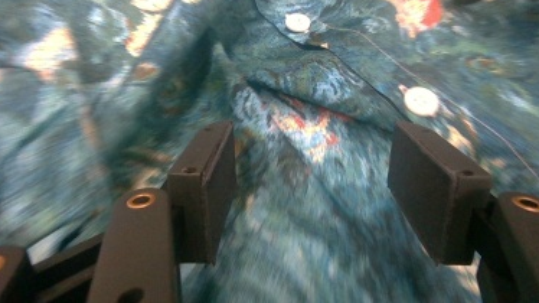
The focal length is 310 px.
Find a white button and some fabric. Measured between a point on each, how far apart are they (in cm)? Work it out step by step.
White button: at (421, 103), depth ~ 13.4 cm
Fabric: at (140, 46), depth ~ 14.8 cm
Gap in the image plane ~ 13.0 cm
Depth gap = 14.8 - 13.4 = 1.4 cm
Straight-line distance = sqrt(gap in the image plane**2 + depth gap**2) = sqrt(13.0**2 + 1.4**2) = 13.1 cm
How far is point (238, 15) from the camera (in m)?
0.163
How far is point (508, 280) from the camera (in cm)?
6.2
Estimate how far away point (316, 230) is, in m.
0.114
